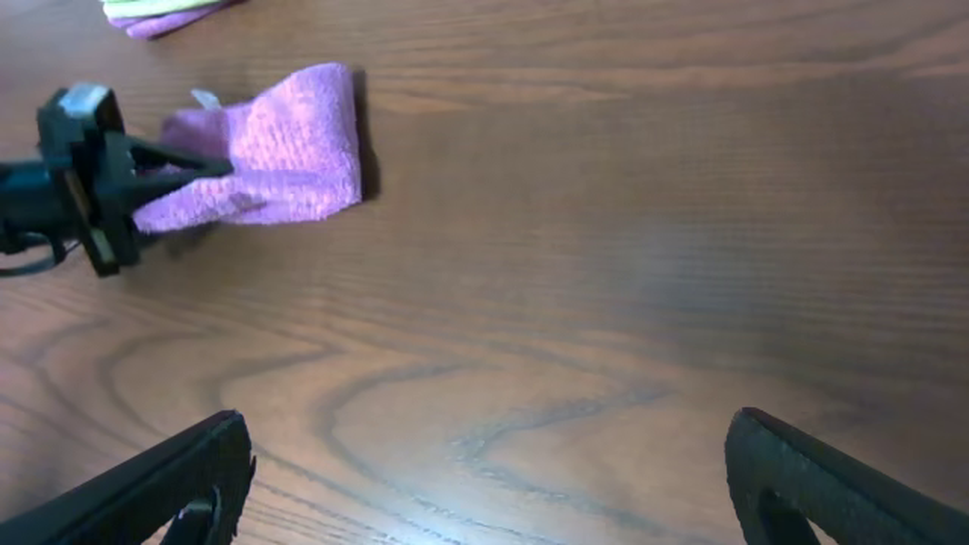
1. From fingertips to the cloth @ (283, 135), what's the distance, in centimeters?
32.4 centimeters
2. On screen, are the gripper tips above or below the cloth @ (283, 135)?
below
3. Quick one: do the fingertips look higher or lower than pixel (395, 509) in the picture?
higher
